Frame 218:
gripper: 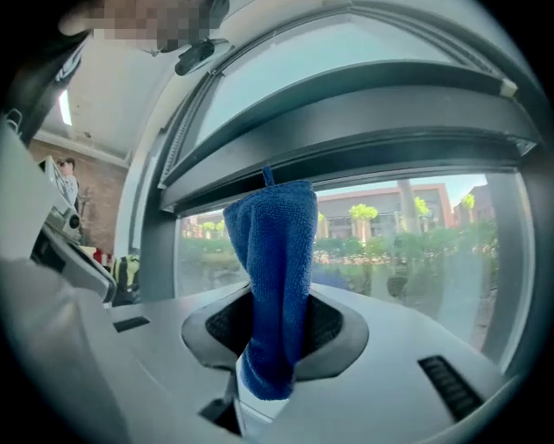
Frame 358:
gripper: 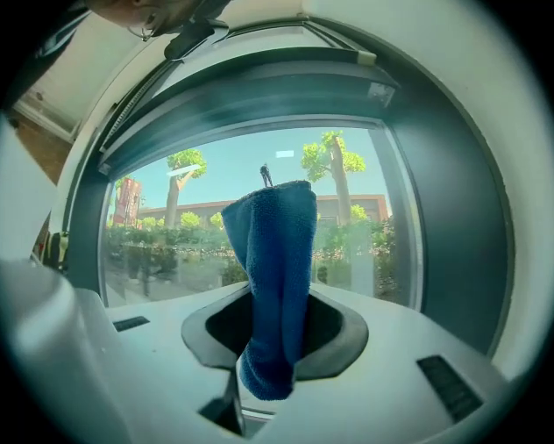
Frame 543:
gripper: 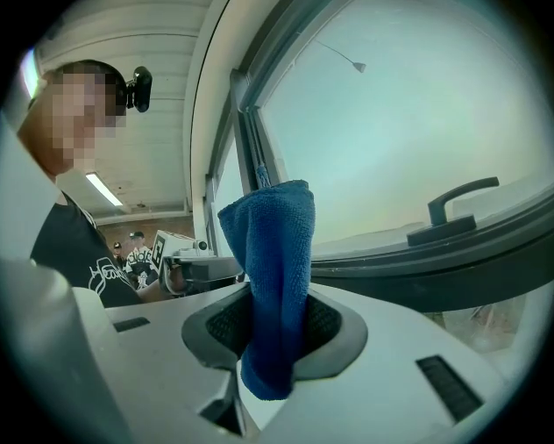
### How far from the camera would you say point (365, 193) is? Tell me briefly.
Approximately 0.258 meters.

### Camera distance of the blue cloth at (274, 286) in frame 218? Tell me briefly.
Maybe 0.074 meters.

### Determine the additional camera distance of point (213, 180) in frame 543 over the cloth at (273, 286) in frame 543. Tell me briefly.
It's 1.863 meters farther away.

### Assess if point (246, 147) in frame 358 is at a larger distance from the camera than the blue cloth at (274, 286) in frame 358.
Yes.

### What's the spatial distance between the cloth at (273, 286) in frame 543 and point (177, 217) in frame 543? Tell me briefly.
Around 4.266 meters.

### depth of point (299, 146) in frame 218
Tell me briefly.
Estimated at 0.119 meters.

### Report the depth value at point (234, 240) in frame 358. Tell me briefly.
Point (234, 240) in frame 358 sits about 0.101 meters away.

